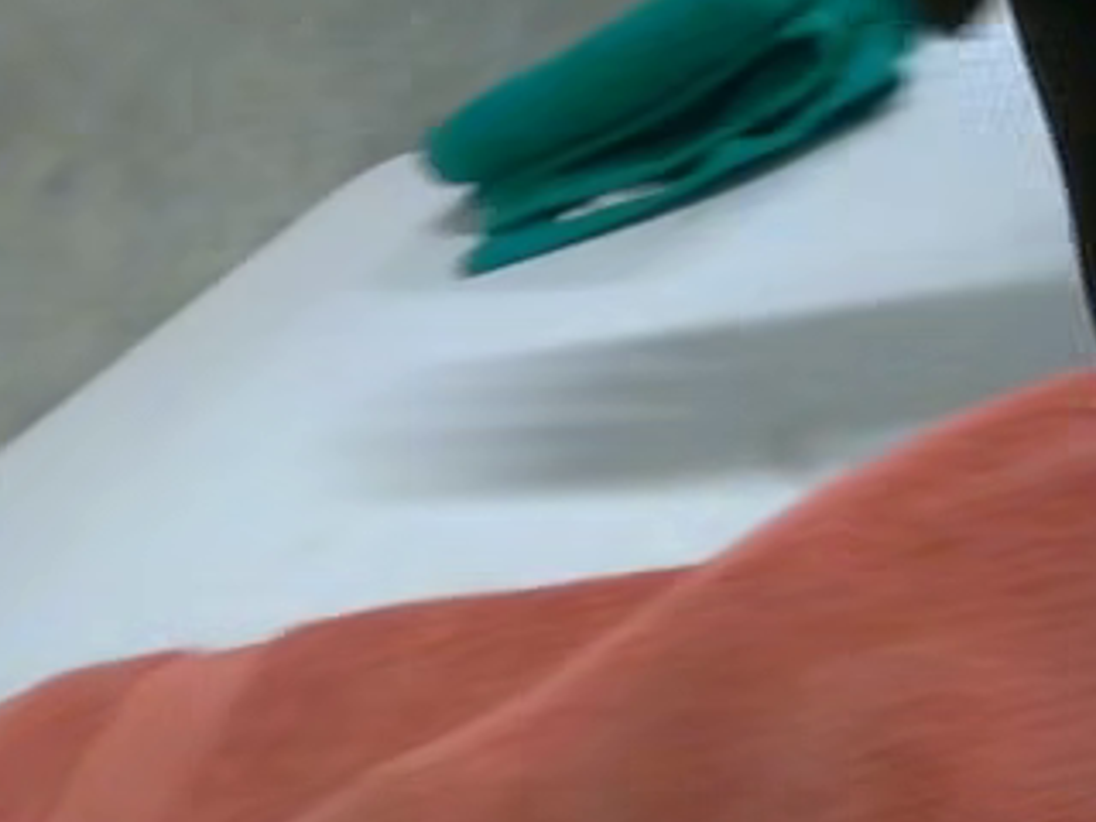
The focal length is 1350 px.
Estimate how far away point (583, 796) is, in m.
0.232
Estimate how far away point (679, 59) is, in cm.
56.1
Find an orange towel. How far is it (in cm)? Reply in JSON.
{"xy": [1053, 779], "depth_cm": 20.5}
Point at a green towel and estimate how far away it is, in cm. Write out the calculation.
Pixel: (779, 42)
Endpoints: (633, 11), (734, 182)
Apparent size = √((734 - 633)² + (182 - 11)²) = 199 px
Real size ≈ 8.5 cm
Depth = focal length · real size / apparent size = 1350 · 8.5 / 199 = 57.7 cm
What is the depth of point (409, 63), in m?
1.025
